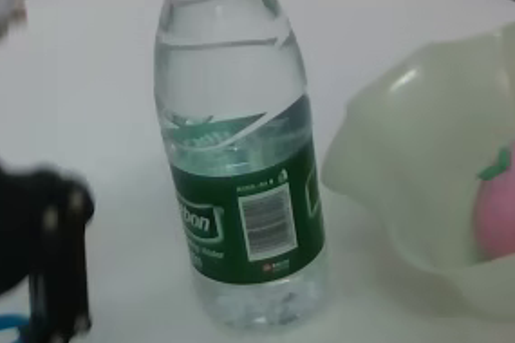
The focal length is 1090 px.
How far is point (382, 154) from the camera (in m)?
0.49
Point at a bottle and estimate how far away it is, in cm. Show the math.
Position in the image: (235, 116)
Opposite edges: (160, 119), (307, 98)
Apparent span = √((307 - 160)² + (119 - 98)²) = 148 px
True span ≈ 5.7 cm
Depth = focal length × true span / apparent span = 1090 × 5.7 / 148 = 42.0 cm
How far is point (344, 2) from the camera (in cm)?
71.5
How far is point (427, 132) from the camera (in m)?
0.51
